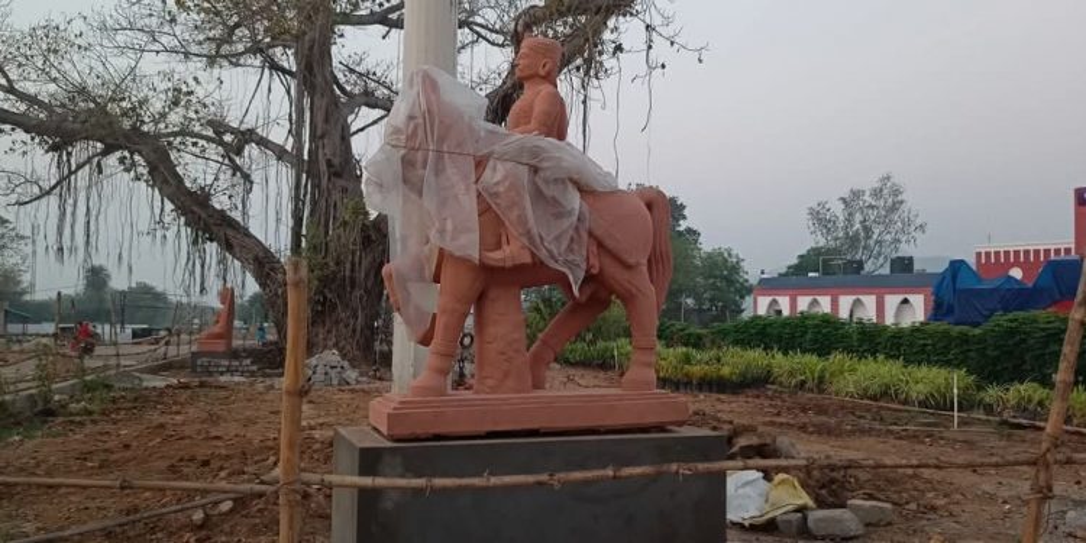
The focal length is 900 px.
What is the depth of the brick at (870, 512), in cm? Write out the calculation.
Edge pixels: (846, 507), (895, 511)
Real size ≈ 27.6 cm
Size in the image = √((895 − 846)² + (511 − 507)²) = 49 px
Distance from the camera = focal length × real size / size in the image = 900 × 27.6 / 49 = 506.9 cm
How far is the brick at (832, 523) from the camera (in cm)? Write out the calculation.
Edge pixels: (806, 526), (864, 526)
Real size ≈ 30.4 cm
Size in the image = 864 − 806 = 58 px
Distance from the camera = focal length × real size / size in the image = 900 × 30.4 / 58 = 471.7 cm
